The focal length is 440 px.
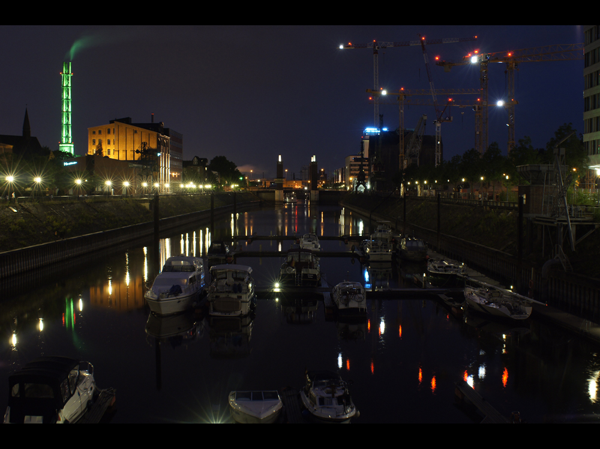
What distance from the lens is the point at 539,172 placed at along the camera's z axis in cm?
3800

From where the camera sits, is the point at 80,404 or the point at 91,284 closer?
the point at 80,404

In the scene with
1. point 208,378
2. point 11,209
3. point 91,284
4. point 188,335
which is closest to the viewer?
point 208,378

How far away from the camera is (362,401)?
17.6m

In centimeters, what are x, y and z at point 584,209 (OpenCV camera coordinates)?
(2315, -124, 3544)

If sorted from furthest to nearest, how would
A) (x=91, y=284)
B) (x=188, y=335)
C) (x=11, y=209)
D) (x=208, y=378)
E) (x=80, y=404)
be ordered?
(x=11, y=209) > (x=91, y=284) > (x=188, y=335) > (x=208, y=378) > (x=80, y=404)

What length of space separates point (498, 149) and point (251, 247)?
42.9 m

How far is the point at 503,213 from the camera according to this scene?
46.4 meters

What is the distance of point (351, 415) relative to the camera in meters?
14.5

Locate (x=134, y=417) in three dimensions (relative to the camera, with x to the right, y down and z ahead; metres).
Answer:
(-6.23, 7.27, 16.42)

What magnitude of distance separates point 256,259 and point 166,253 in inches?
537

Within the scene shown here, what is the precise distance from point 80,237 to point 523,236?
4632 cm

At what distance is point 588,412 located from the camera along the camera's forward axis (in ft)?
54.7

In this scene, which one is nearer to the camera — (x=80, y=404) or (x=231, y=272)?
(x=80, y=404)

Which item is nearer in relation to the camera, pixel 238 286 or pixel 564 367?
pixel 564 367

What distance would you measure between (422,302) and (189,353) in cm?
1770

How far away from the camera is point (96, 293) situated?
35.3m

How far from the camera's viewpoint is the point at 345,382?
55.1 ft

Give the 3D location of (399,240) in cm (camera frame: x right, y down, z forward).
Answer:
(1286, 205, 5609)

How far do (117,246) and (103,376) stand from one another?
4272cm

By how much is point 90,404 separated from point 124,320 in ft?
42.1

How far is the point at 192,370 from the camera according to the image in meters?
20.7

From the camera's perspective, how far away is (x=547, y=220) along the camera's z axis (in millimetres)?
33000
